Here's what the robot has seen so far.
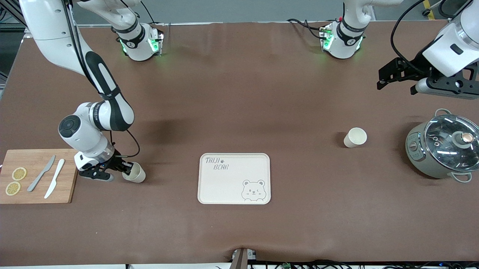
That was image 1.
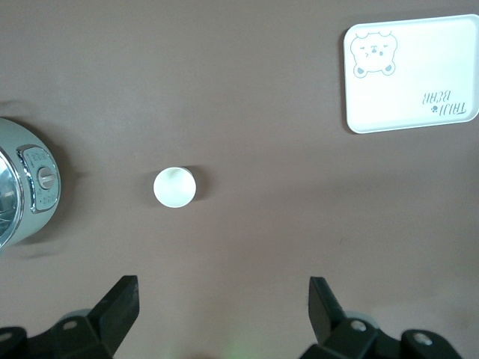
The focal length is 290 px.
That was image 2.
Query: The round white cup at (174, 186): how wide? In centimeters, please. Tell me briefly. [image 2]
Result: Maybe 7.9 cm.
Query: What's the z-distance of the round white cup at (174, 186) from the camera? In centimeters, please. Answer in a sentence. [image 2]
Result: It's about 53.9 cm away.
